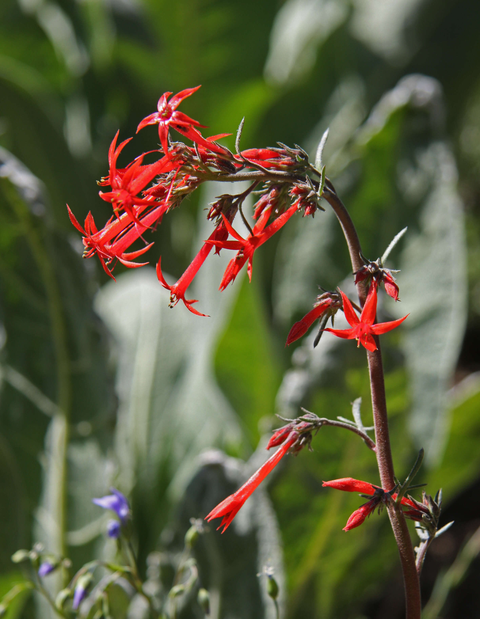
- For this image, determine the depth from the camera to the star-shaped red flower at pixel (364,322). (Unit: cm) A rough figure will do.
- around 22 cm
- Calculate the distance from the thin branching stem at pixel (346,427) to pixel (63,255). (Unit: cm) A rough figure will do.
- around 25 cm
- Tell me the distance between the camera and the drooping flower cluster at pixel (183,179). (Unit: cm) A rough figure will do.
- around 22 cm
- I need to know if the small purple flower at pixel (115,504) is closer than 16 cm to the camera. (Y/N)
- N
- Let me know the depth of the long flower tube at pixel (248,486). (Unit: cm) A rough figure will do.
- around 23 cm
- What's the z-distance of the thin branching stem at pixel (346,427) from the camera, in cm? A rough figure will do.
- around 23 cm
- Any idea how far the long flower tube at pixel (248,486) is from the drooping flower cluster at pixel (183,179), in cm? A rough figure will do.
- around 8 cm
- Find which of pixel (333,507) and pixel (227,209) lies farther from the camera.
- pixel (333,507)
